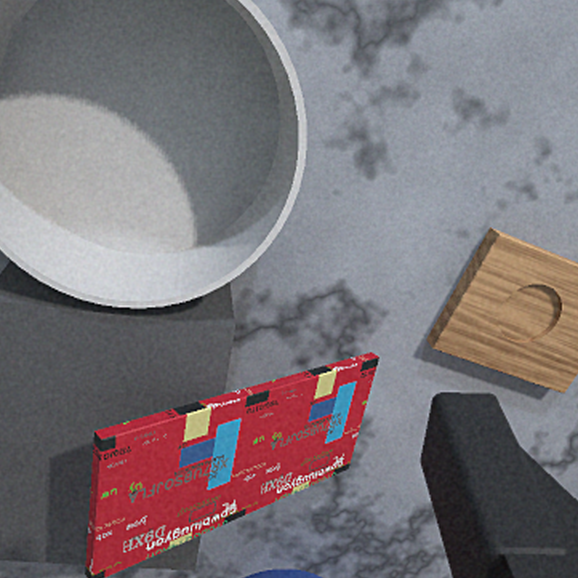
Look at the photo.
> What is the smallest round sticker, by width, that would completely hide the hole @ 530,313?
3 centimetres
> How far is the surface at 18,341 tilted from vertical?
90 deg
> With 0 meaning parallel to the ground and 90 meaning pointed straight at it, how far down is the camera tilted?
66 deg
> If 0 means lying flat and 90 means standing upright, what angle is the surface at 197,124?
0 deg
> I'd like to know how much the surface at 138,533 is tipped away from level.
34 deg
